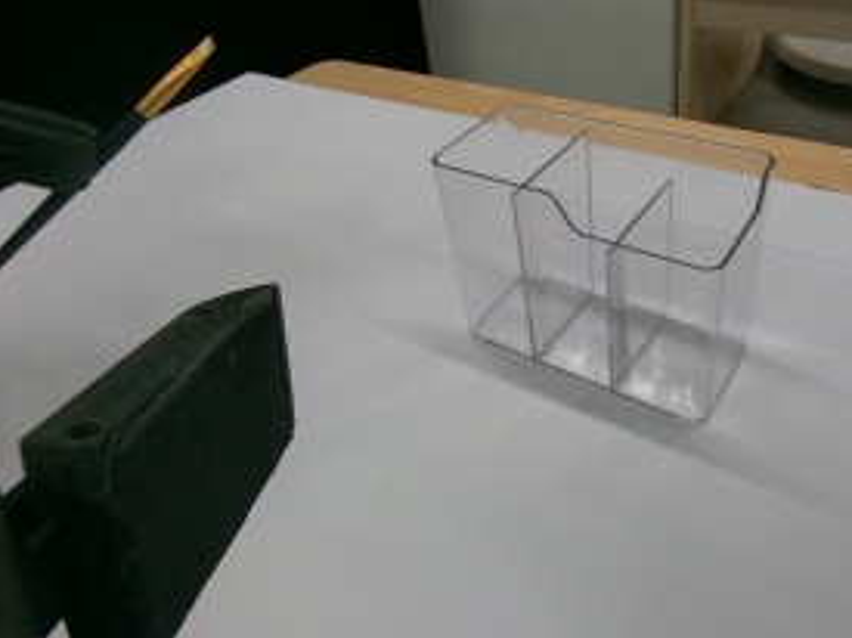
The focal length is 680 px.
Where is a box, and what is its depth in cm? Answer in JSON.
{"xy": [602, 255], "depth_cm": 25.4}
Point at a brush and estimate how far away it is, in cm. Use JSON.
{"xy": [106, 144], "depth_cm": 27.6}
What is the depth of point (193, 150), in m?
0.55
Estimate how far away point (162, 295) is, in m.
0.40
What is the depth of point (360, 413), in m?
0.31
